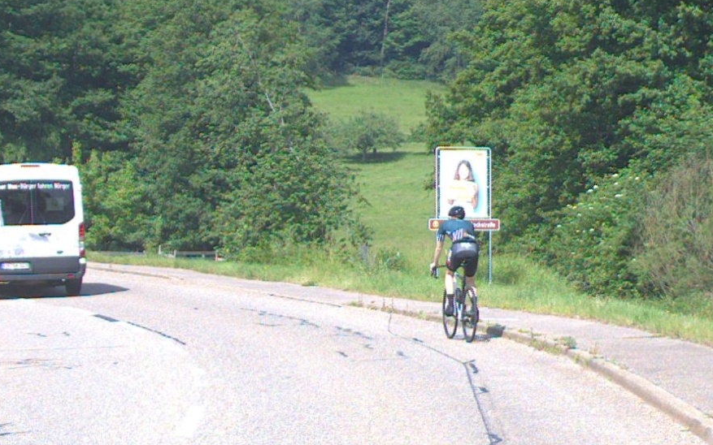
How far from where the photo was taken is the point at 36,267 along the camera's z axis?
50111 millimetres

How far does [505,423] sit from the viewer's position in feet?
67.5

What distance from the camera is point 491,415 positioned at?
70.2 feet

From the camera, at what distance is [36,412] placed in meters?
23.5

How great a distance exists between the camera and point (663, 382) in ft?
77.2

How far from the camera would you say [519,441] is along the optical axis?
1893 centimetres

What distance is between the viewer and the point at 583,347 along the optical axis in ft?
99.6
